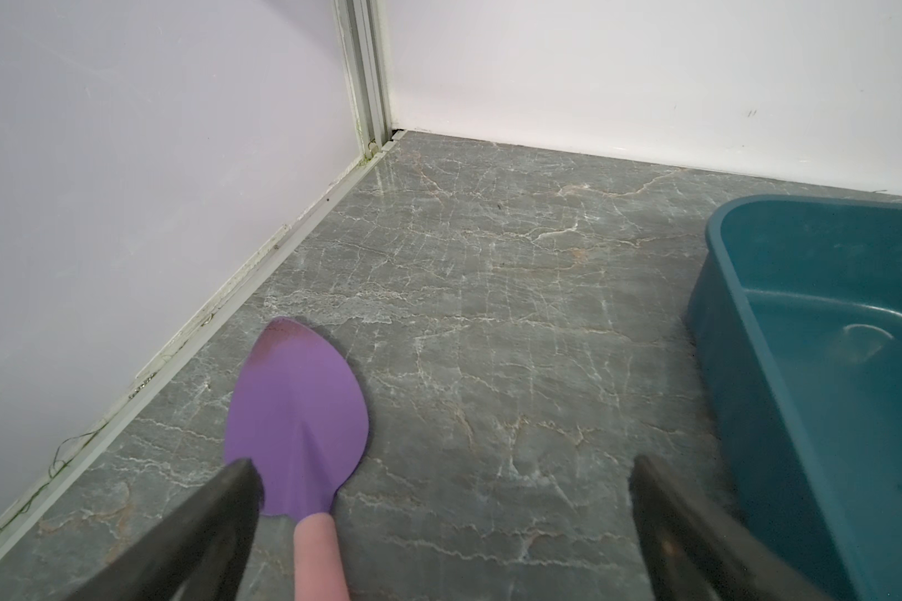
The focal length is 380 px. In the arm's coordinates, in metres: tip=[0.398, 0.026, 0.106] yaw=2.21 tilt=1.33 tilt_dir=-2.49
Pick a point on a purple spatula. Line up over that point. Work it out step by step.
Purple spatula: at (295, 419)
Where the gripper would land: (443, 584)
Gap right in the picture: about -0.077 m
Gap up in the picture: about 0.066 m
Picture right, in the arm's axes = (cos(yaw), sin(yaw)) = (cos(2.21), sin(2.21)) = (-0.597, 0.803)
Picture up, in the arm's axes = (-sin(yaw), cos(yaw)) = (-0.803, -0.597)
Move = gap right * picture right + gap up * picture up = -0.077 * (-0.597, 0.803) + 0.066 * (-0.803, -0.597) = (-0.007, -0.101) m
New position = tip + move = (0.398, 0.026) + (-0.007, -0.101) = (0.391, -0.075) m
Distance to move = sqrt((-0.007)^2 + (-0.101)^2) = 0.101 m
Lined up to begin with (within 0.02 m)? 0.101 >= 0.02, so no
